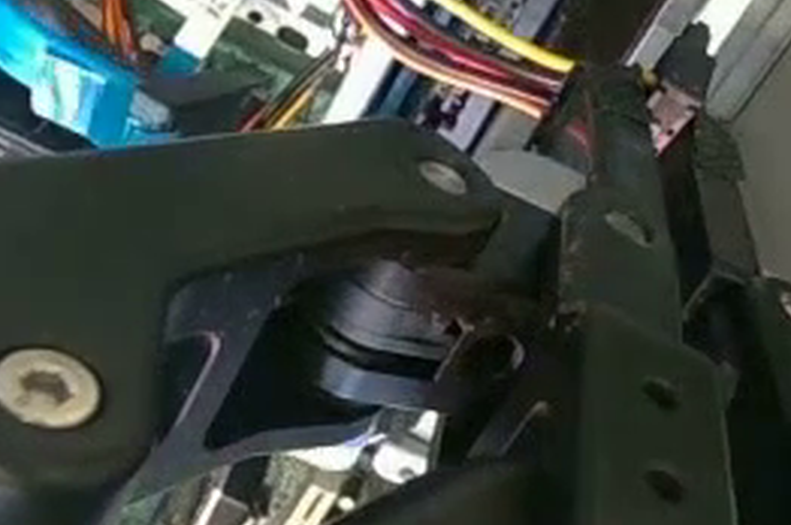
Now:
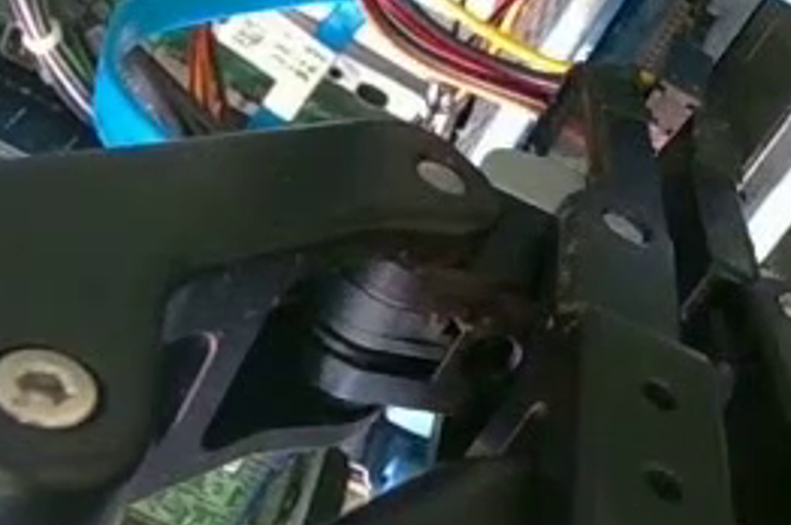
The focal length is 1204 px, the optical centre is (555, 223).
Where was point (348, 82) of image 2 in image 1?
[268, 26]
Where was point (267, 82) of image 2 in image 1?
[179, 22]
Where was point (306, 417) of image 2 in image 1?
on the gripper
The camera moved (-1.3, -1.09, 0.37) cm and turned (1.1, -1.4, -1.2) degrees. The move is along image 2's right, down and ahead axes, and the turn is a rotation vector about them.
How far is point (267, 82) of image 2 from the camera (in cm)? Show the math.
Match in image 1: (179, 22)
Lens distortion: small
Without the rotation = (179, 22) rotated by (-1.1, 1.4, 1.2) degrees = (216, 40)
Parallax in x = 216 − 267 = -51 px
Pixels from centre = 216 − 555 = -339 px
Depth = (focal length × move right − pixels from centre × move ahead) ÷ parallax = (1204 × (-1.3) − (-339) × 0.37) ÷ (-51) = (-1565.2 − (-125.43)) ÷ (-51) = -1439.77 ÷ (-51) = 28.2 cm
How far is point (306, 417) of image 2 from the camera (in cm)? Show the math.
Match in image 1: it moves with the camera, so can't triangulate
Depth by eye ≈ 10.7 cm
